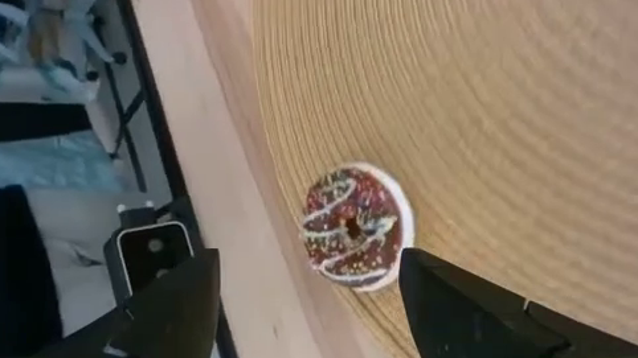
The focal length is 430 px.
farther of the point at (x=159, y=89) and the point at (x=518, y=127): point at (x=159, y=89)
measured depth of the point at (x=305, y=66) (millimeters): 198
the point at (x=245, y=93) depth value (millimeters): 228
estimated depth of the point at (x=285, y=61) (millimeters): 206
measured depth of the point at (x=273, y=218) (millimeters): 220
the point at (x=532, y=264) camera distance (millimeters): 139
